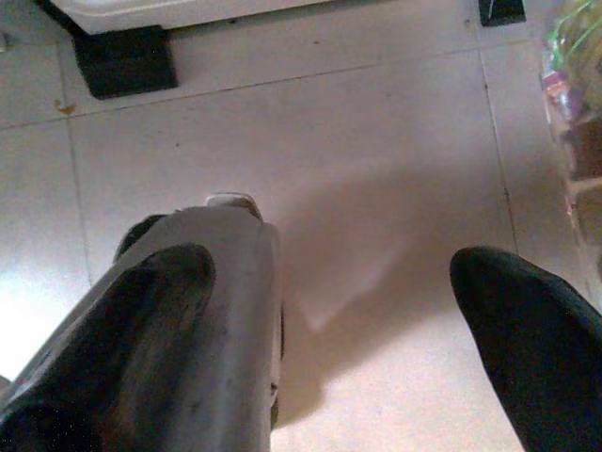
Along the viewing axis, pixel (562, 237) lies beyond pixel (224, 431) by 38.0 cm.
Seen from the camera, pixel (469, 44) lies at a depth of 48.4 cm.
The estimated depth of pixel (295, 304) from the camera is 48.5 cm.
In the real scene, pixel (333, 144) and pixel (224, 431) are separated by 42.9 cm, point to point.
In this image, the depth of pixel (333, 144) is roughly 48.6 cm.
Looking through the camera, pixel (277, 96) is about 48.8 cm away.
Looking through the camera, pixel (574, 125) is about 44.5 cm away.
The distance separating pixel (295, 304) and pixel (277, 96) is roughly 26.7 cm.
